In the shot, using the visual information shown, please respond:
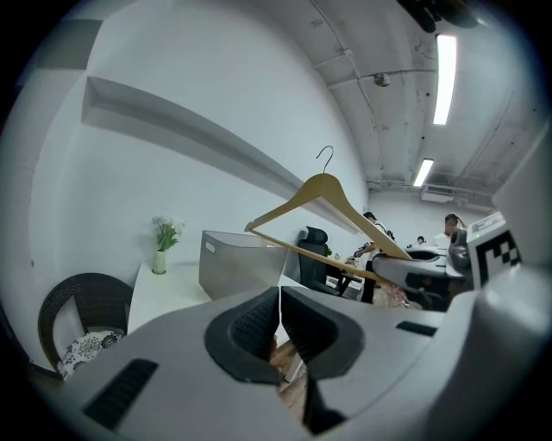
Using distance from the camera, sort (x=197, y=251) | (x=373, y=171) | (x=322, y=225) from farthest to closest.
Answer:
(x=373, y=171) > (x=322, y=225) > (x=197, y=251)

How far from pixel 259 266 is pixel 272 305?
16.11 inches

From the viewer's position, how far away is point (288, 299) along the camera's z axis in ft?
0.295

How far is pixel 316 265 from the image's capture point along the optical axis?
1367 mm

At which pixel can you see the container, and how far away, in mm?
(238, 263), 398 mm

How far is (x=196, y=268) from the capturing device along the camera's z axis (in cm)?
61.8

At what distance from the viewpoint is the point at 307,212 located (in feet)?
4.948

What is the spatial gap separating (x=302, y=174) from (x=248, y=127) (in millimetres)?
576

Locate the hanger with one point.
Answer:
(324, 194)

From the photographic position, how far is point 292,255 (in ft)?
4.436

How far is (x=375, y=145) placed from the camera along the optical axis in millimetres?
2161

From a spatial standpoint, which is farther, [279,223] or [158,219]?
[279,223]

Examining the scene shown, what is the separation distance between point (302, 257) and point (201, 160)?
3.722 feet

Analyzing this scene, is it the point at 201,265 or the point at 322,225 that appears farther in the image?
the point at 322,225

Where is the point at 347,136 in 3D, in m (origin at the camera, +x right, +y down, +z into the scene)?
(1.276, -1.540, 1.971)

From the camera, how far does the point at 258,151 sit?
726 millimetres

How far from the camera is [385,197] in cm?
377.5

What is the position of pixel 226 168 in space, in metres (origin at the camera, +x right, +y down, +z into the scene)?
(-0.317, -0.326, 0.749)

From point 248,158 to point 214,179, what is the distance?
11.48 inches
